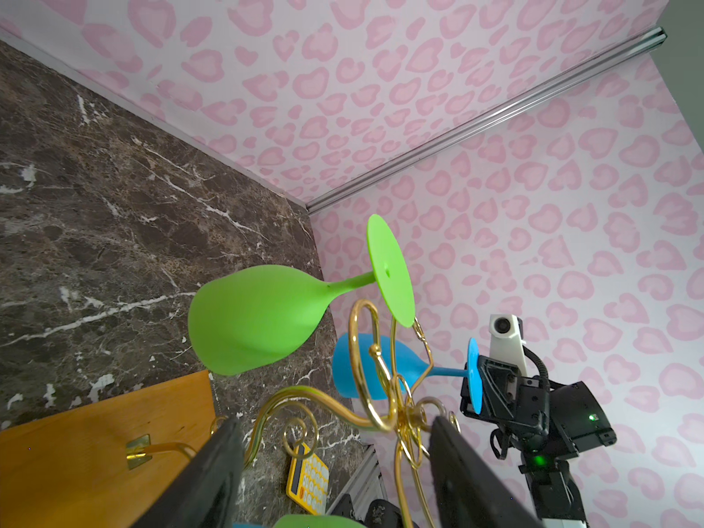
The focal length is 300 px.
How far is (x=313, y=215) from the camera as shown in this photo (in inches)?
40.66

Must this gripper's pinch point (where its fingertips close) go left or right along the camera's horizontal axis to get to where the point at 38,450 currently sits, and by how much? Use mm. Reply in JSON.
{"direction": "left", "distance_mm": 265}

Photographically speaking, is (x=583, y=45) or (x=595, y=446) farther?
(x=583, y=45)

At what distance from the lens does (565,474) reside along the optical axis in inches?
16.12

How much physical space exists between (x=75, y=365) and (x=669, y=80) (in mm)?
1190

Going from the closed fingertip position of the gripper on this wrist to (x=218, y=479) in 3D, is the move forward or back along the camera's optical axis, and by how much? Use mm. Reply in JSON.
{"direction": "back", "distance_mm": 27}

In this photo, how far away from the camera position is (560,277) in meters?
0.764

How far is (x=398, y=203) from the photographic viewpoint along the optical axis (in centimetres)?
93.4

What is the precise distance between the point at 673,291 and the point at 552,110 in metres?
0.479

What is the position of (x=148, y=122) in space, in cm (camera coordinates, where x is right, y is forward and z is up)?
(-34.3, 47.9, 22.4)

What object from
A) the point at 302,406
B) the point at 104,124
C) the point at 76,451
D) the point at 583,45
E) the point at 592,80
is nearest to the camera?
the point at 76,451

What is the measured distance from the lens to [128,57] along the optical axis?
1.364 ft

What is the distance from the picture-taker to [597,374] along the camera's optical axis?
0.721 m

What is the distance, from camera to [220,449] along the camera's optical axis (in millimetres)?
73

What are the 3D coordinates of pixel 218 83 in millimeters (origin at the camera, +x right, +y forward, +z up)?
(-233, 501, 294)

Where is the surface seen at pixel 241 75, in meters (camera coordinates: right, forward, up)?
(-0.193, 0.504, 0.307)

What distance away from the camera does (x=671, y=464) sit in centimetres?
65.9

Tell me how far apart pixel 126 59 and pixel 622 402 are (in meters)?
1.138

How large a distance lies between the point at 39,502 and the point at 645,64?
48.63 inches

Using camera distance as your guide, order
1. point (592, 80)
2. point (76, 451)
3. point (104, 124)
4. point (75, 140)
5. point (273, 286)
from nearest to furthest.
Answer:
point (273, 286)
point (76, 451)
point (75, 140)
point (104, 124)
point (592, 80)

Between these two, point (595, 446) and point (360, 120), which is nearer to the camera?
point (595, 446)

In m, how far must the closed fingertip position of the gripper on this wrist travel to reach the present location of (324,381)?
0.682

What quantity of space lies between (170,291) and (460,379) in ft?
2.424

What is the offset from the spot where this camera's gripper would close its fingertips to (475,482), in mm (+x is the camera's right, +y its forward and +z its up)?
(33, -26, 4)

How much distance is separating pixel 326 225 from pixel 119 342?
73.7 centimetres

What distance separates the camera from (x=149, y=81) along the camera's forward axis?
45.8 cm

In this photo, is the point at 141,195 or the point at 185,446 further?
the point at 141,195
